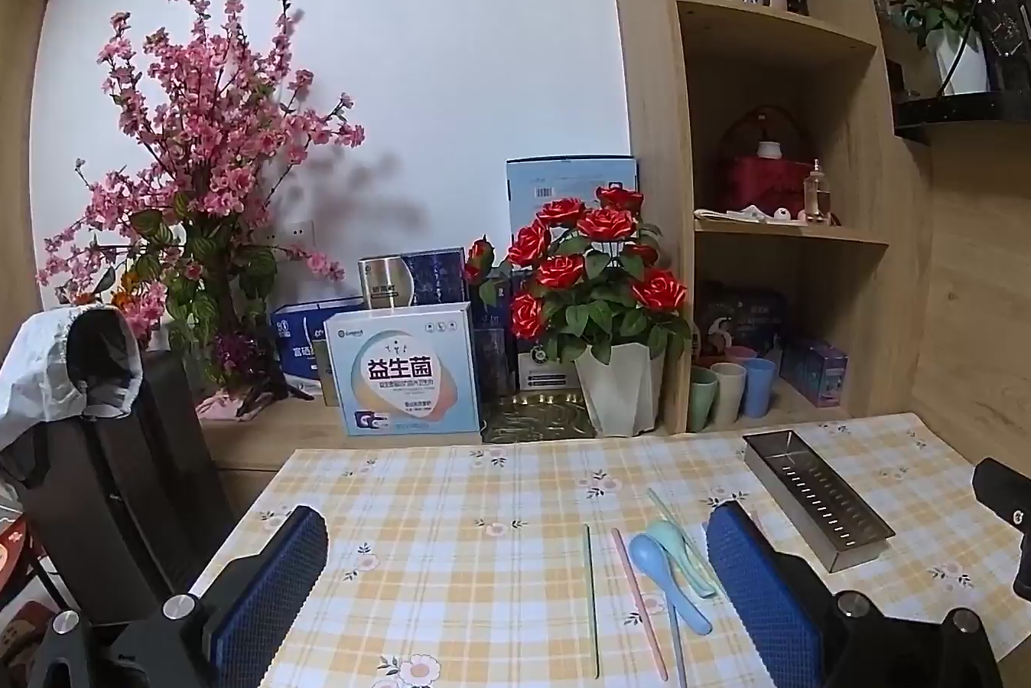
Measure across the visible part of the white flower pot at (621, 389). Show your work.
Physical size ≈ 13.3 cm
Edge pixels: (584, 395), (660, 386)
Size in the image = √((660 − 584)² + (395 − 386)²) = 77 px
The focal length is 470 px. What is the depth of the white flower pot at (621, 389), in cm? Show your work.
Distance = focal length × physical size / size in the image = 470 × 13.3 / 77 = 81.2 cm
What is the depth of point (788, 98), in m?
0.82
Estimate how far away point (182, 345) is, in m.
0.97
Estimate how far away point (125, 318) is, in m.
0.57
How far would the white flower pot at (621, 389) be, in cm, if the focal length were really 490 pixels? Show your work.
Distance = focal length × physical size / size in the image = 490 × 13.3 / 77 = 84.6 cm
